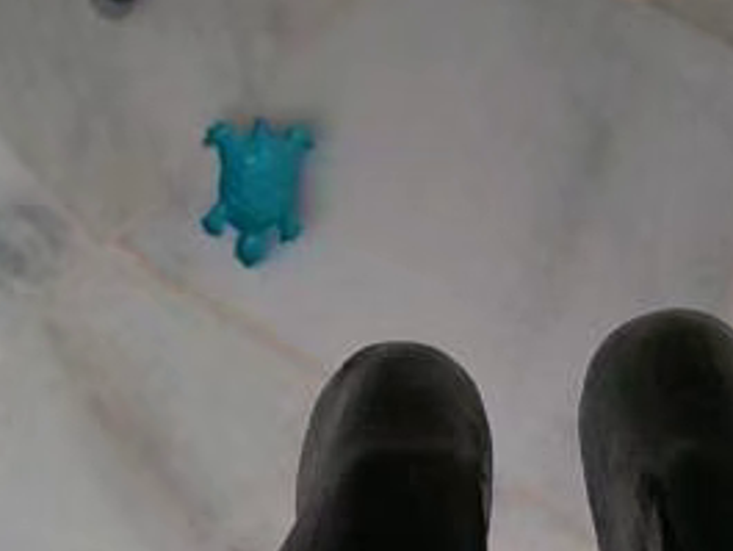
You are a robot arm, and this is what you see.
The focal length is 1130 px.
1. Range to point 482,153?
68.8 centimetres
2. depth from camera for the small blue toy at 253,186
71.5 centimetres
3. Is point 316,178 out past 100 centimetres from the camera? (Y/N)
N
4. What's the distance between the small blue toy at 253,186 and point 56,513?
25.9 centimetres
5. Distance of point 521,184 from the lens?
67.9 centimetres
